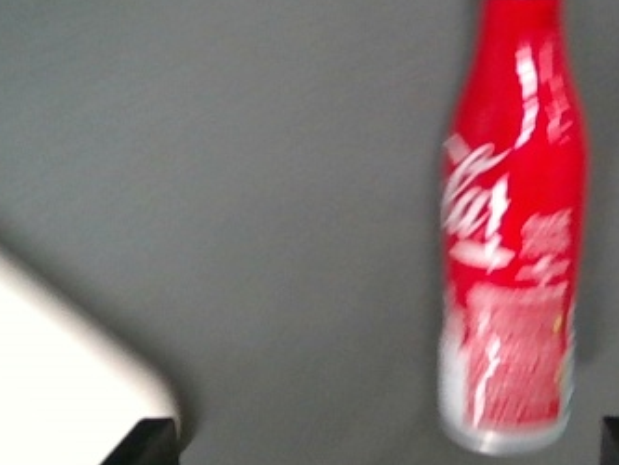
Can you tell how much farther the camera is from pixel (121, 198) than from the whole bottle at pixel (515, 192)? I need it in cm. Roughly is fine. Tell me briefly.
7 cm farther.
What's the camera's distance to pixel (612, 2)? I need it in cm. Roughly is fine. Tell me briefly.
It's 25 cm away.
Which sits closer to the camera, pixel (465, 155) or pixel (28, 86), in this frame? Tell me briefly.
Pixel (465, 155) is closer.
